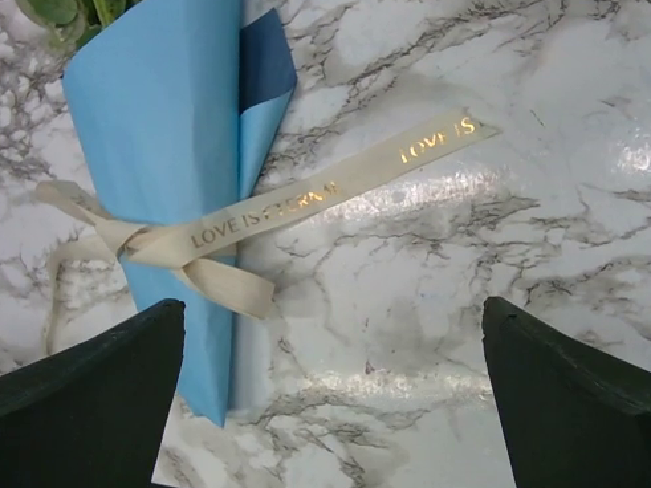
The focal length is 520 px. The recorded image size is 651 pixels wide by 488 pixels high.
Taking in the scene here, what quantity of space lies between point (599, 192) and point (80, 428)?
0.895ft

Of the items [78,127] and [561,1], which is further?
[78,127]

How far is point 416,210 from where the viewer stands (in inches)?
13.02

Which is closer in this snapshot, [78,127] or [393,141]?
[393,141]

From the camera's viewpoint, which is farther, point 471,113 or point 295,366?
point 295,366

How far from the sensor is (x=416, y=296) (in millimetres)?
333

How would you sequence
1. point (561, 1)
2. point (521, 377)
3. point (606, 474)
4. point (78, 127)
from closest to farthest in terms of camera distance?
point (606, 474), point (521, 377), point (561, 1), point (78, 127)

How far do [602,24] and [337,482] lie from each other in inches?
13.21

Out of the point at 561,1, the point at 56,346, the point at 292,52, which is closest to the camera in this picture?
the point at 561,1

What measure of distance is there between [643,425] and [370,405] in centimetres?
30.2

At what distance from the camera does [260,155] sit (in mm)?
378

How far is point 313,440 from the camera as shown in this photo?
37.8 cm

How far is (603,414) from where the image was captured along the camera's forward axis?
7.4 cm

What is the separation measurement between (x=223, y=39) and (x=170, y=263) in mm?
160

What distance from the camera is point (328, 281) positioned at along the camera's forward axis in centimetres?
36.6

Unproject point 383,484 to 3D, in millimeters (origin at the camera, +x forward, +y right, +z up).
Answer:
(350, 40, -163)

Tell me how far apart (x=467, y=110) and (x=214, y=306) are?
217 millimetres

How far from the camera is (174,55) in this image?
1.167ft

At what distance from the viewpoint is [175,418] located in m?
0.446

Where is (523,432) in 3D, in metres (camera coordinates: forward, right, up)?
(0.111, 0.043, -0.041)

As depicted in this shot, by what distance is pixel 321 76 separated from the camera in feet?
1.185

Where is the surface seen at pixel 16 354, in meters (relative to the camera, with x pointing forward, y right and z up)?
(0.559, -0.324, -0.116)

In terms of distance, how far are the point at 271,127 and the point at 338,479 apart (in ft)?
0.832
